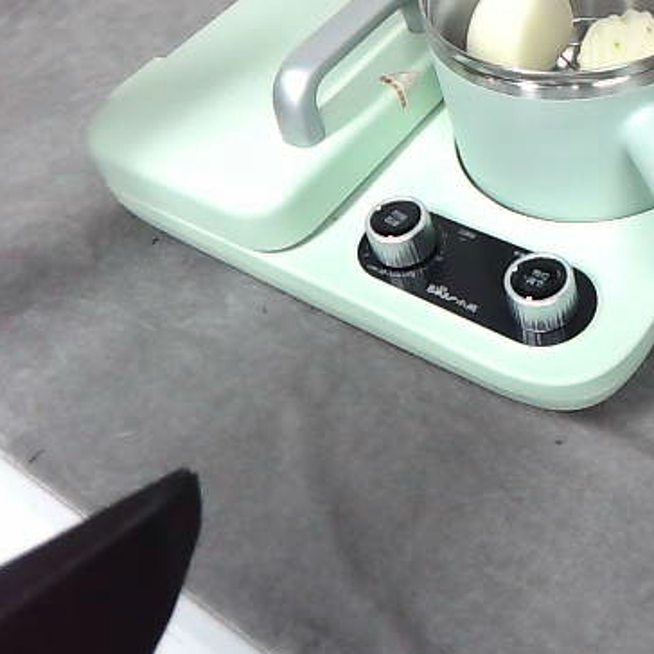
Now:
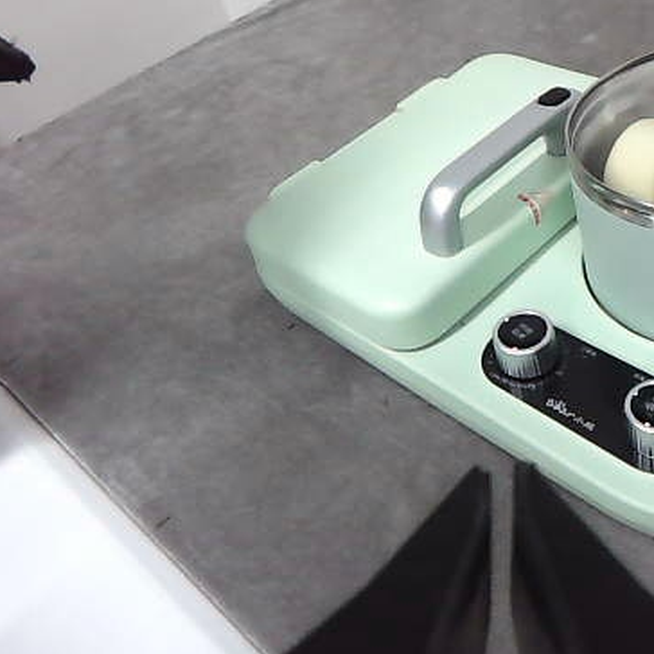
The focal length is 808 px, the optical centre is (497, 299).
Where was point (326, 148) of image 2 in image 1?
[169, 45]
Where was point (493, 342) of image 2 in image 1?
[367, 233]
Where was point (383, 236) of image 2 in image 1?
[238, 131]
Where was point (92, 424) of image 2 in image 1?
out of view
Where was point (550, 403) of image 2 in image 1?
[432, 289]
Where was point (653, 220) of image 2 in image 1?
[520, 86]
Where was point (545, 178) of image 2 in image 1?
[407, 56]
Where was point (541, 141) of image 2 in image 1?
[399, 15]
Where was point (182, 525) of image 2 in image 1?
[57, 457]
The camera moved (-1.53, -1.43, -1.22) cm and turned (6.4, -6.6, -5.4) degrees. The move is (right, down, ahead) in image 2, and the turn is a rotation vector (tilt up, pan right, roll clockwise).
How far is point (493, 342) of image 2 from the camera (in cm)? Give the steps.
Match in image 1: (367, 233)
Lens distortion: small
With the camera's turn undone = (367, 233) rotated by (-6.4, 6.6, 5.4) degrees = (464, 316)
Disparity in x = 464 - 493 = -29 px
Pixels from centre = 464 - 497 = -33 px
Depth = (focal length × move right - pixels from centre × move ahead) / disparity = (808 × (-1.53) - (-33) × (-1.22)) / (-29) = (-1236.24 - 40.26) / (-29) = -1276.5 / (-29) = 44.0 cm
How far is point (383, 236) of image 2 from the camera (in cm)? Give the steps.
Match in image 1: (238, 131)
Lens distortion: small
With the camera's turn undone = (238, 131) rotated by (-6.4, 6.6, 5.4) degrees = (353, 209)
Disparity in x = 353 - 383 = -30 px
Pixels from centre = 353 - 497 = -144 px
Depth = (focal length × move right - pixels from centre × move ahead) / disparity = (808 × (-1.53) - (-144) × (-1.22)) / (-30) = (-1236.24 - 175.68) / (-30) = -1411.92 / (-30) = 47.1 cm
